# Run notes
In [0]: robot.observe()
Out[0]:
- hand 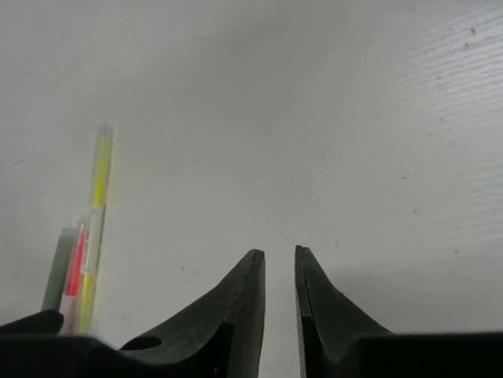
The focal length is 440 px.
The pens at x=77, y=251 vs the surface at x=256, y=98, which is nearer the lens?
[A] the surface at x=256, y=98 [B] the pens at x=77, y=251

A

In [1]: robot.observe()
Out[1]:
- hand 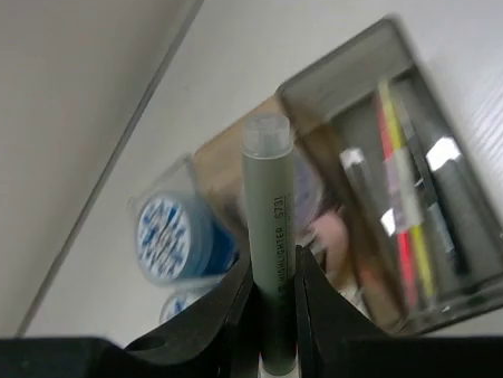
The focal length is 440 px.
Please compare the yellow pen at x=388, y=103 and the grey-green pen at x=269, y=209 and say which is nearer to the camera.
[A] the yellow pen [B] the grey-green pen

B

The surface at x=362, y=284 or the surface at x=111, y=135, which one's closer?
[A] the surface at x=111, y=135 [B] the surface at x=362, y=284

B

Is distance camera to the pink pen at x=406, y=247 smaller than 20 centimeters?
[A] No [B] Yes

A

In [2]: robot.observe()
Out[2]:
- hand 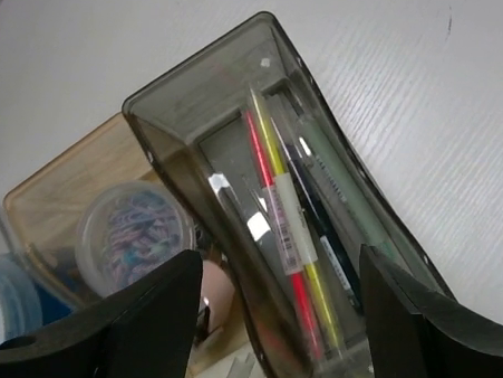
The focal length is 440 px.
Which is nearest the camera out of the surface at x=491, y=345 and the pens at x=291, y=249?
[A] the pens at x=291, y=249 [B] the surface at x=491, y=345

B

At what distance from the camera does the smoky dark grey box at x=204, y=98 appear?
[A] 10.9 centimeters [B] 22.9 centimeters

B

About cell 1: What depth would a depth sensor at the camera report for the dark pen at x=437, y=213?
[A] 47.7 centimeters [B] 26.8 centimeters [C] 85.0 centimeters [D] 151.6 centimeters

B

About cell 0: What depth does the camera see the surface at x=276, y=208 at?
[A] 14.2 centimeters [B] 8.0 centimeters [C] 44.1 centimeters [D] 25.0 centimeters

D

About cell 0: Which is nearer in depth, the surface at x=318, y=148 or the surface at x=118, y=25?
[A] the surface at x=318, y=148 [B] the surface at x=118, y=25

A

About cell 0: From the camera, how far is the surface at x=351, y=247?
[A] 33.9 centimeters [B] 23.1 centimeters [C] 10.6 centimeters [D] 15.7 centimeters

B

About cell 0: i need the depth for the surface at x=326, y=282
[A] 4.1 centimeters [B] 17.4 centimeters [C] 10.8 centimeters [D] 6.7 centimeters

C

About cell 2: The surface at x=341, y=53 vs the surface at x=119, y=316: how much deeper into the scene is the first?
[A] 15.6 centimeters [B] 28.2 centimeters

A

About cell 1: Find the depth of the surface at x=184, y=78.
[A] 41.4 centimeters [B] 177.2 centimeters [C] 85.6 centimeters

A

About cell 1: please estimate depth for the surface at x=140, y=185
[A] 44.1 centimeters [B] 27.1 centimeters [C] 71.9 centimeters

A

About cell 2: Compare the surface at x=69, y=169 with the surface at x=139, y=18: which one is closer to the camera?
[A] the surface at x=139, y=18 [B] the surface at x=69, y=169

B

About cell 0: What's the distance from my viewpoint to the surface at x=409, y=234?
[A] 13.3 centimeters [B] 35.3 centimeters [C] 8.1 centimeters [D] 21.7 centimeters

D

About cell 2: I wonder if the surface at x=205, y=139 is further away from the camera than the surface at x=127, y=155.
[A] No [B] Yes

B

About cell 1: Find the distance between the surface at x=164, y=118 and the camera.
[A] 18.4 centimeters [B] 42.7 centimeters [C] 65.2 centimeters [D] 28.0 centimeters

B

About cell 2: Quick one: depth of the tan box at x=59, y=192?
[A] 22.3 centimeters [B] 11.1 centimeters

A

